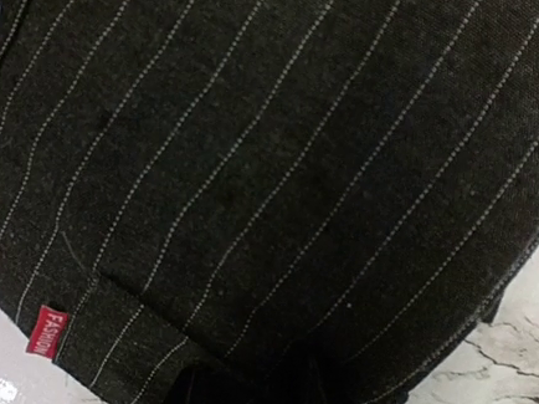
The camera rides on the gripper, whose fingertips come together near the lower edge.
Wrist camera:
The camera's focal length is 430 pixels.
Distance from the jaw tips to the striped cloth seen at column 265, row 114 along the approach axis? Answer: Roughly 0.024 metres
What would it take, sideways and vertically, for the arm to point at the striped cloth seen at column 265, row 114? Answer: Right 0.003 metres, then up 0.058 metres
